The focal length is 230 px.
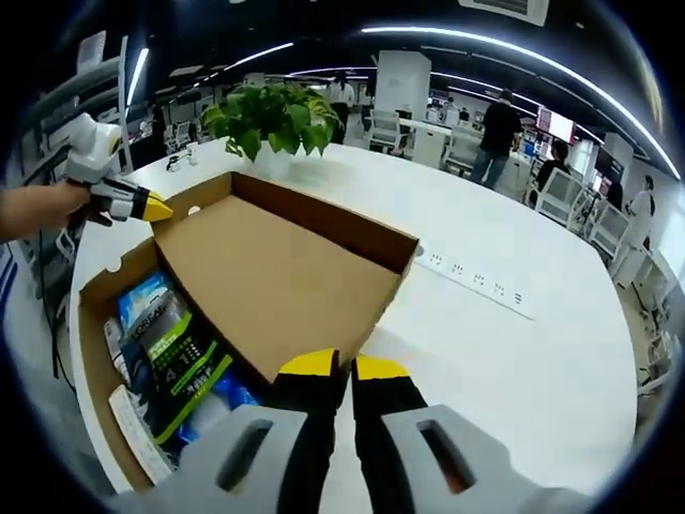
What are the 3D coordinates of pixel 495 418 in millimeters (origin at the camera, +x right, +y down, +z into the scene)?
(165, 179, 152)

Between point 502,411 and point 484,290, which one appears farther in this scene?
point 484,290

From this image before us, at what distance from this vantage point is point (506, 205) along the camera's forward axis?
1.999ft

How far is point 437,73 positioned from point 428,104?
0.974 meters

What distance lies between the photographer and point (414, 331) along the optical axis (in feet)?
0.825

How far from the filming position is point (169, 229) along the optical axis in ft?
0.800

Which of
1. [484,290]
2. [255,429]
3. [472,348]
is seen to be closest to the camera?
[255,429]

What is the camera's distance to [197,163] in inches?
32.43

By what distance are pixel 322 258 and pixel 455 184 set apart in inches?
26.37

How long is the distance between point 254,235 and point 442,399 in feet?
0.896

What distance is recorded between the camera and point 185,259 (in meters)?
0.204

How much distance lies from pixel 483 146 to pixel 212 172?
103.72 inches

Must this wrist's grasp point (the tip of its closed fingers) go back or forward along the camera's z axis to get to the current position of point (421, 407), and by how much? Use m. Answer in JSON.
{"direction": "back", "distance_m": 0.069}

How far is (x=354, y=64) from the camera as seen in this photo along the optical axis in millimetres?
4304

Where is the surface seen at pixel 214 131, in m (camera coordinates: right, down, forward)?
(-0.331, -0.314, 0.448)

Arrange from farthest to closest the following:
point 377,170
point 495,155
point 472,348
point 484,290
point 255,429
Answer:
point 495,155
point 377,170
point 484,290
point 472,348
point 255,429

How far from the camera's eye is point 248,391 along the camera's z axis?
0.143m

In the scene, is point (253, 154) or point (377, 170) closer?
point (253, 154)

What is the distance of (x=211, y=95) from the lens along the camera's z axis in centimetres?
425.4

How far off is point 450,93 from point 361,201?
5821 millimetres

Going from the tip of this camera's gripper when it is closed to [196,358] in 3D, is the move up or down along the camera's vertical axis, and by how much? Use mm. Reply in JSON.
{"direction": "down", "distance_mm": 35}

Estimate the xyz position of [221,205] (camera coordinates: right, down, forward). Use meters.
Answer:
(-0.182, -0.072, 0.295)

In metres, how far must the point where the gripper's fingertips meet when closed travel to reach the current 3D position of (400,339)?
0.135

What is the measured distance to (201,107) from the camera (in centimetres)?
425.3

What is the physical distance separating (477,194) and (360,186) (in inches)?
16.18

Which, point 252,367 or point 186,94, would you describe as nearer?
point 252,367

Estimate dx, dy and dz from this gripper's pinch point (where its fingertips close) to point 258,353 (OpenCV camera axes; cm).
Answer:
(-7.0, 1.4, 0.9)
